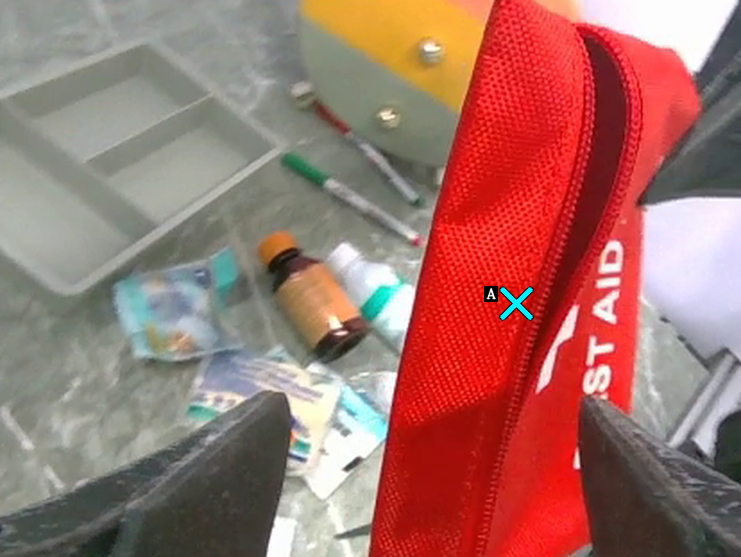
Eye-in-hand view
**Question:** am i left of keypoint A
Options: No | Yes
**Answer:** Yes

